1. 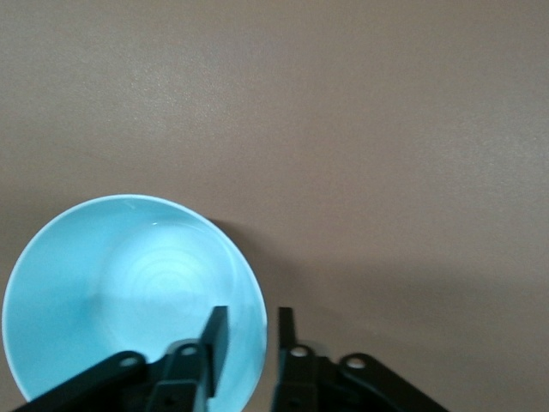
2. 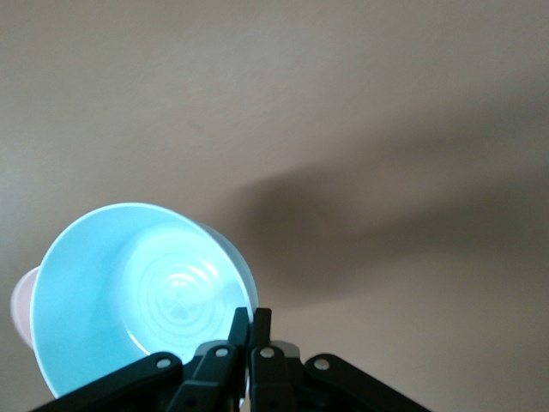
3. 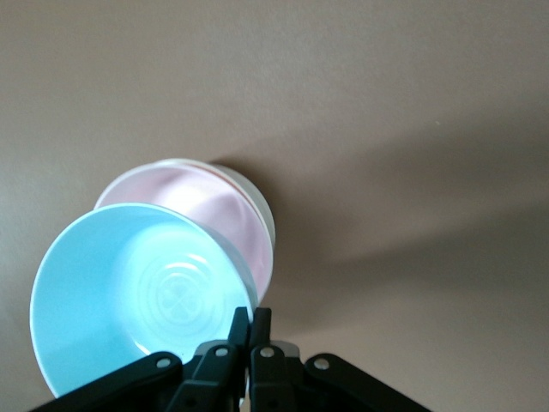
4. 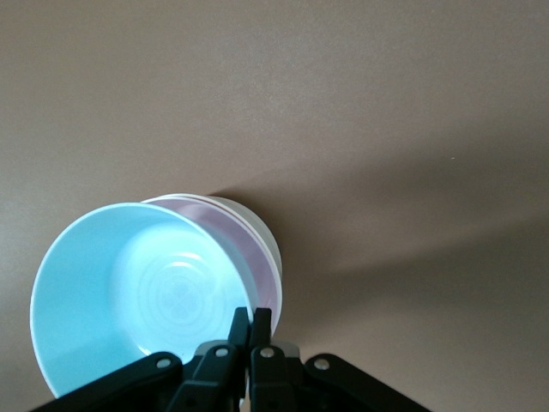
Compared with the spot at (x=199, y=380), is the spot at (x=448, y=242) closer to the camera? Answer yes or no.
no
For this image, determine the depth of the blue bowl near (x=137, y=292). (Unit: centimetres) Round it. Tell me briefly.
Maybe 20cm.
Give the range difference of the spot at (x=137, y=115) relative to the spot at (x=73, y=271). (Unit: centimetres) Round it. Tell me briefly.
7cm behind.
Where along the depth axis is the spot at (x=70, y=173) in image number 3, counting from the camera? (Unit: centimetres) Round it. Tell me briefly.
The spot at (x=70, y=173) in image number 3 sits about 29cm away.
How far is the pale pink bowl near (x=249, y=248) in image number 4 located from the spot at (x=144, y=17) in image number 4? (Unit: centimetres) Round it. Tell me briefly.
It comes to 17cm.
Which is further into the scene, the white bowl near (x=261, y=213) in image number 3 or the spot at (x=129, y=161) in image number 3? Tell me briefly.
Probably the spot at (x=129, y=161) in image number 3.
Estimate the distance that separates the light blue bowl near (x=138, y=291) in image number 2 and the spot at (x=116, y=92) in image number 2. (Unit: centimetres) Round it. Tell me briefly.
18cm
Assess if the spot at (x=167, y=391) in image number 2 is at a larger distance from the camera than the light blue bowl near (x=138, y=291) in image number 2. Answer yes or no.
no
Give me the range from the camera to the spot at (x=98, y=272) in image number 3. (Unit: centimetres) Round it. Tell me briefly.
19cm or so.
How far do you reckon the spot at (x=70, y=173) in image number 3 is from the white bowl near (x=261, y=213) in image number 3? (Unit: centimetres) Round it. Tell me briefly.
The distance is about 18cm.
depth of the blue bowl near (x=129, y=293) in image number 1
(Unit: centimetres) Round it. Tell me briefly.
Around 19cm.
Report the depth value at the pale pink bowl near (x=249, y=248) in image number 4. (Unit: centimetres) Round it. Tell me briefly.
It's about 19cm away.
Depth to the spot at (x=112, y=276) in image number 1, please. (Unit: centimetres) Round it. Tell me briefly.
Close to 19cm.
